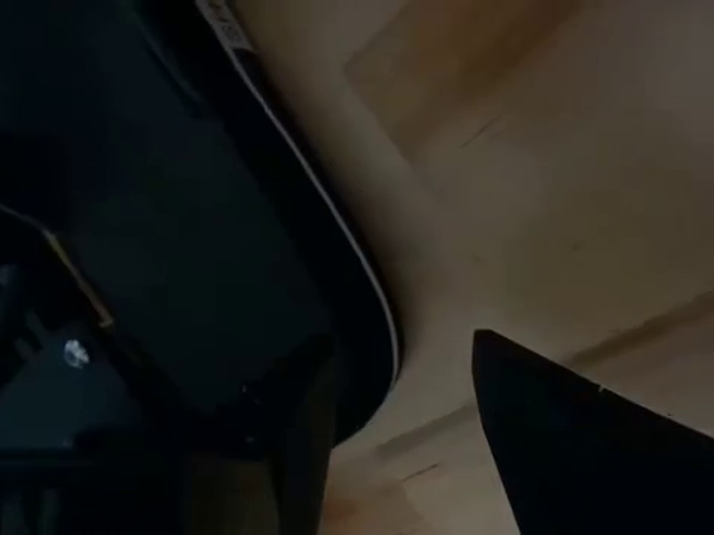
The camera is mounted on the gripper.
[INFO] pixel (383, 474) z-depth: 14.7 centimeters
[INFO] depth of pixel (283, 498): 6.1 centimeters
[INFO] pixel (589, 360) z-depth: 11.3 centimeters
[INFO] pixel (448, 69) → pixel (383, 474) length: 11.6 centimeters
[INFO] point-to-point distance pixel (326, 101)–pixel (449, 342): 7.0 centimeters
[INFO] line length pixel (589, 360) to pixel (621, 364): 0.7 centimeters
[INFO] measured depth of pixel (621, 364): 11.1 centimeters
